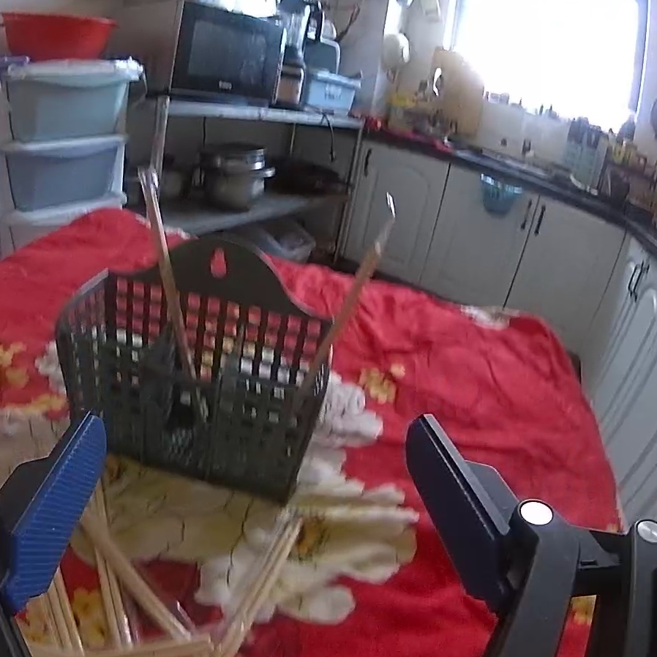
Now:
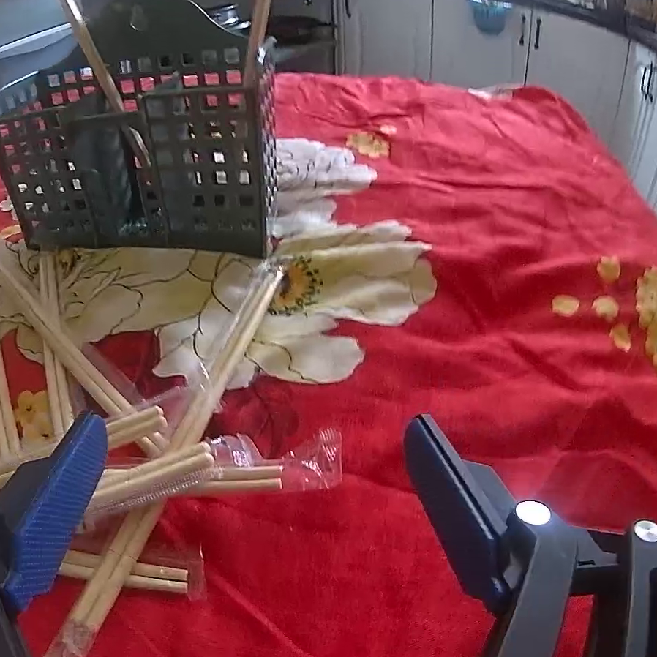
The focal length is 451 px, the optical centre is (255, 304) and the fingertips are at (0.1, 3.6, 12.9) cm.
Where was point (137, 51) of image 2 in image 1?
[210, 290]
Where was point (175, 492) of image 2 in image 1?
out of view
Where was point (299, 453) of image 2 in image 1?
out of view
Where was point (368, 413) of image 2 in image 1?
[352, 646]
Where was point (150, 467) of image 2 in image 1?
out of view
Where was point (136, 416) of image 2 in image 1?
[189, 640]
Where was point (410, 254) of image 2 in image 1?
[400, 523]
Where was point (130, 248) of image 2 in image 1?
[176, 476]
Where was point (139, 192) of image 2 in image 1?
[182, 412]
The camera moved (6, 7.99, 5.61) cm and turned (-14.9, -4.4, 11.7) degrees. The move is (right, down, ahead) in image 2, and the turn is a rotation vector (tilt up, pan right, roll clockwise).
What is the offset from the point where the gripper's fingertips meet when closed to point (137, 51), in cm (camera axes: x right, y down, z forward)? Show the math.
Same point in image 1: (210, 290)
Lens distortion: too large to triangulate
Depth by eye ~ 25.5 cm
Right of the camera ~ -7.7 cm
Down from the camera ~ -16.6 cm
From the fingertips = (right, down, depth) - fingertips = (-7.7, -16.6, 25.5) - (0.1, 3.6, 12.9) = (-7.8, -20.2, 12.6) cm
Between the fingers? no
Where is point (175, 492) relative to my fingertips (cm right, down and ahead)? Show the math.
Same point in image 1: out of view, so can't triangulate
Depth by eye ~ 15.0 cm
Right of the camera ~ -2.9 cm
Down from the camera ~ 6.8 cm
From the fingertips = (right, down, depth) - fingertips = (-2.9, 6.8, 15.0) - (0.1, 3.6, 12.9) = (-3.0, 3.2, 2.1) cm
Between the fingers? no
